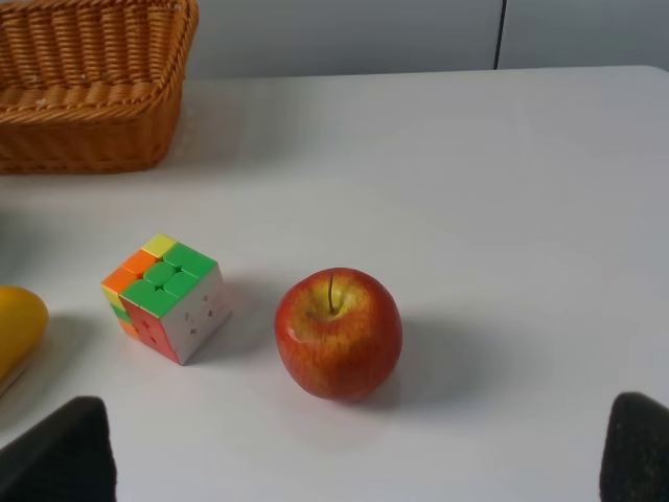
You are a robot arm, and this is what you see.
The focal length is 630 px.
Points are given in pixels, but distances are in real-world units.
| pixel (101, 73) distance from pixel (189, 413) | 15.9 inches |
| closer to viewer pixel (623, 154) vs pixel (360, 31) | Pixel (623, 154) |
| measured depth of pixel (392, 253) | 19.4 inches |
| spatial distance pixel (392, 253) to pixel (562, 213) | 5.6 inches |
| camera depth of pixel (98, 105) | 19.7 inches |
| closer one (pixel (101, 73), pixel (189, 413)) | Pixel (189, 413) |
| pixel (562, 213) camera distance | 20.0 inches |
